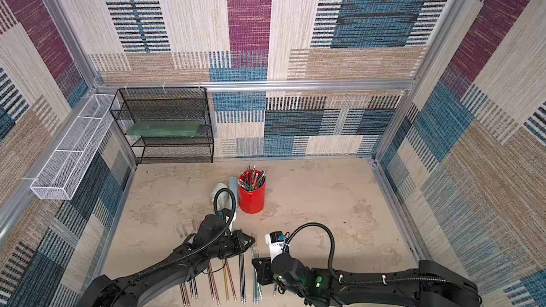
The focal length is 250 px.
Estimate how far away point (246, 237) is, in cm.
81.0
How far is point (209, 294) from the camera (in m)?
0.840
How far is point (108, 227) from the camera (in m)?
1.045
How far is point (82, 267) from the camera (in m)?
0.872
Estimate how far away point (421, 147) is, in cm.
96.6
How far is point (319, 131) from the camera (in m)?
1.169
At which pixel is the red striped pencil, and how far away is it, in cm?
(187, 299), 83.1 cm
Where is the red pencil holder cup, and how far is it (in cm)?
(251, 182), 96.4 cm
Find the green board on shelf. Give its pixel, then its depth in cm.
(140, 128), 100.1 cm
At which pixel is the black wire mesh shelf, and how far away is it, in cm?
(161, 125), 99.4 cm
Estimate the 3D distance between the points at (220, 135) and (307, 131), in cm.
39.6
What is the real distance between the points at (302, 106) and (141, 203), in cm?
79.7
